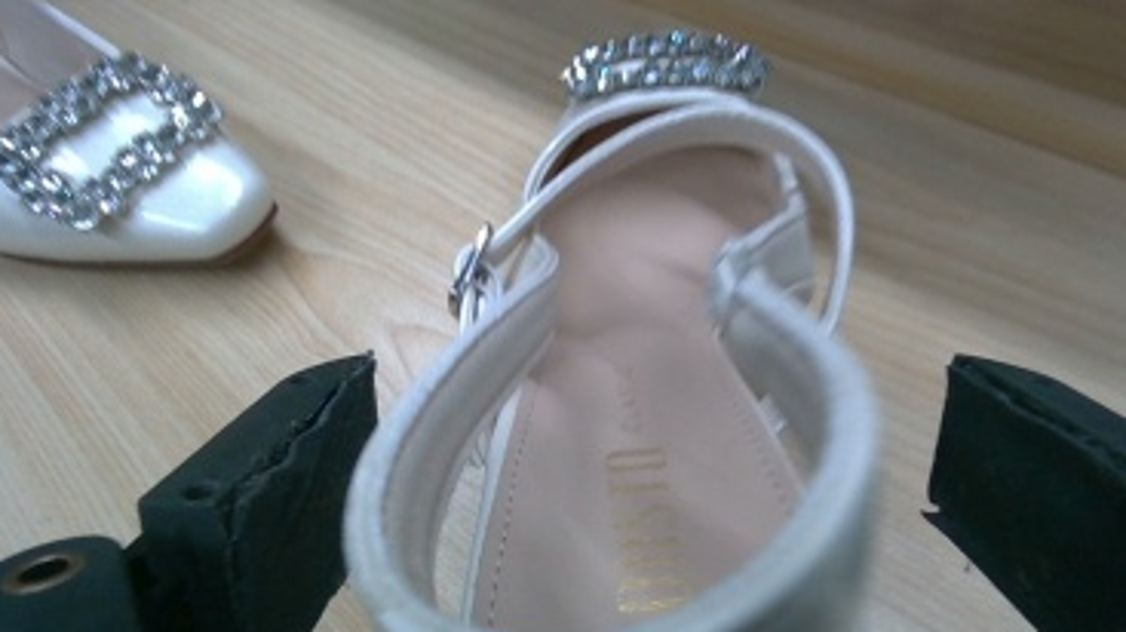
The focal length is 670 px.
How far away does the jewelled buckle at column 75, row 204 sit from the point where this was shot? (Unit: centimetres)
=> 18.5
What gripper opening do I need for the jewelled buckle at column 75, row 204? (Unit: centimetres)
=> 5.5
